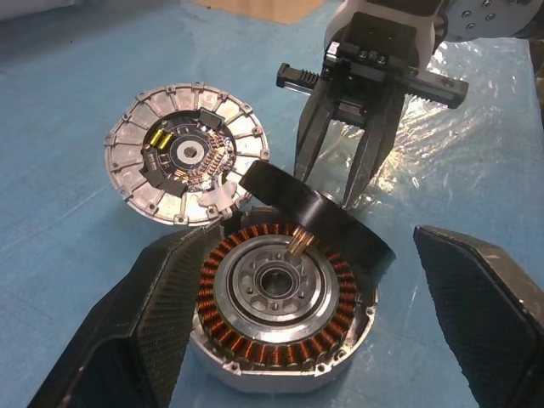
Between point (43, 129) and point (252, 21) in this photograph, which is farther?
point (252, 21)

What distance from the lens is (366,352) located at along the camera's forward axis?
172 millimetres

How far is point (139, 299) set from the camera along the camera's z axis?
0.213ft

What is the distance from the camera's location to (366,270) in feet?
0.465

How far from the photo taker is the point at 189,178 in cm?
19.1

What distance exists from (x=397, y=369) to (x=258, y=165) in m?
0.122

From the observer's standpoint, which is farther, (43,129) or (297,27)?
(297,27)

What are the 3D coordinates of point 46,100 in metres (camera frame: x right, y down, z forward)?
(-0.234, -0.109, 0.340)

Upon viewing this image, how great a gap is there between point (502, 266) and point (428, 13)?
146 mm

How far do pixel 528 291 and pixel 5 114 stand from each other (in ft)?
1.355

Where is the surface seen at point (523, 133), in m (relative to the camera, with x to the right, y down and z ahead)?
(0.250, -0.074, 0.333)

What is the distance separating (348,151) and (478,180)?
0.359 ft

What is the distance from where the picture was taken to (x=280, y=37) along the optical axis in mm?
486

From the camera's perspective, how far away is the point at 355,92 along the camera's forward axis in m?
0.192

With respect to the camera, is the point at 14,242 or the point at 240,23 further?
the point at 240,23

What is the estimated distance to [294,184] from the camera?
0.448 ft

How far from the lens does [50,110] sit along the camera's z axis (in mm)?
327

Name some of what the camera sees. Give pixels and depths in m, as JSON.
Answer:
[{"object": "motor housing", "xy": [272, 285], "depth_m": 0.161}]
